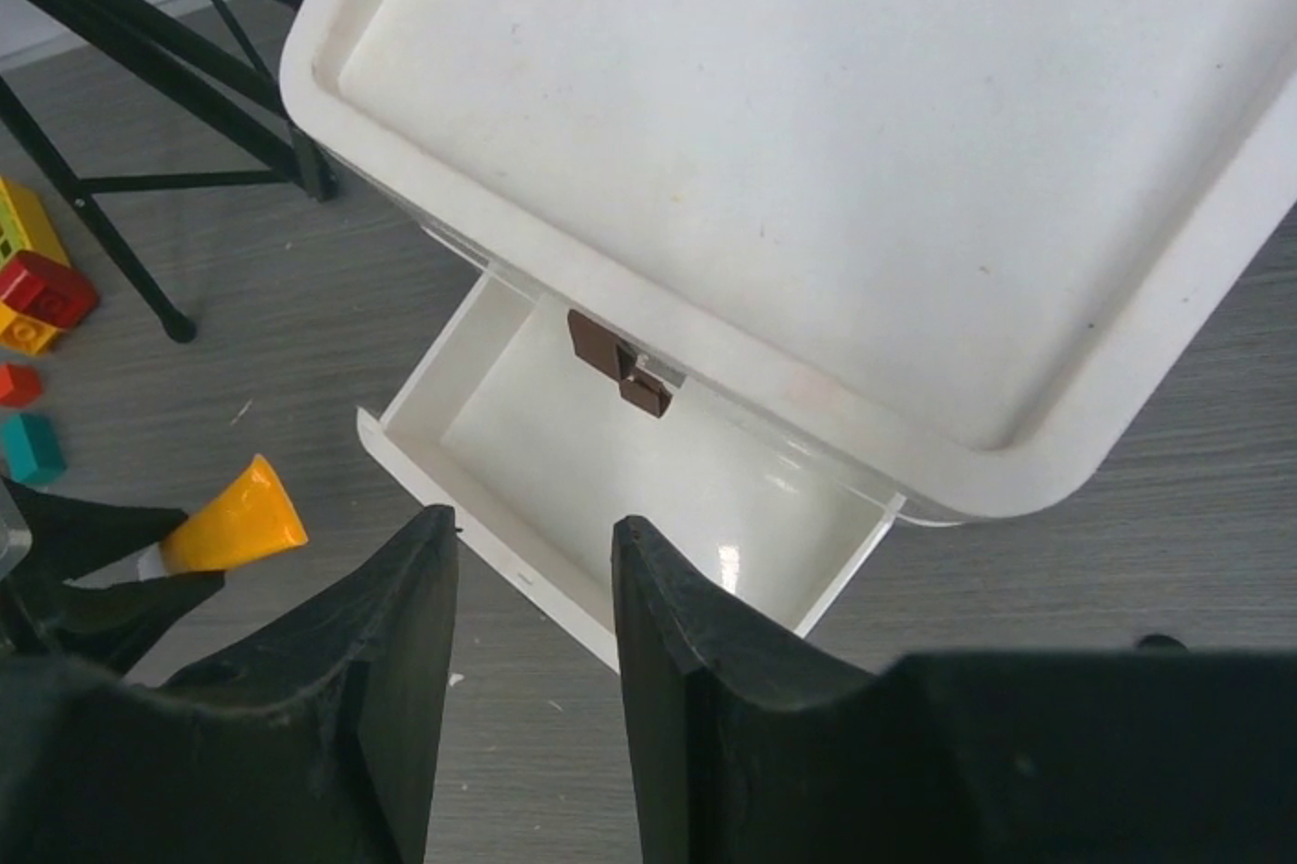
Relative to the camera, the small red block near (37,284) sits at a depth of 0.57 m.
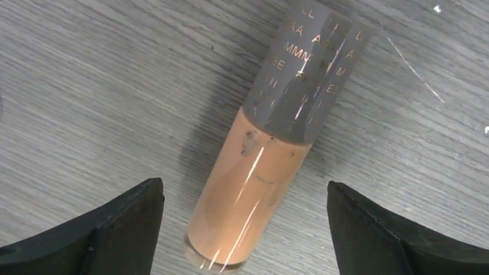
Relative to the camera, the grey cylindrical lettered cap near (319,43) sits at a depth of 0.11 m.
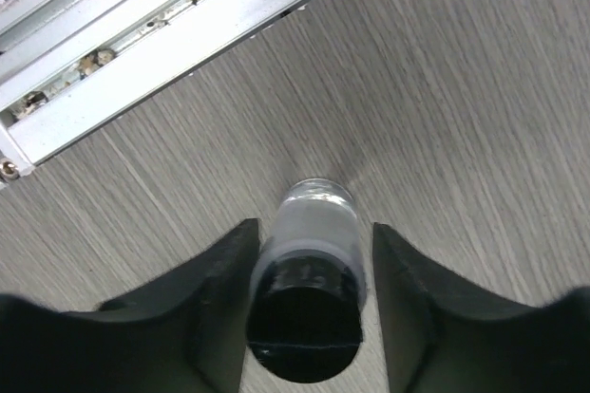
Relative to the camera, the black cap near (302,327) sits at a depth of 0.10 m.
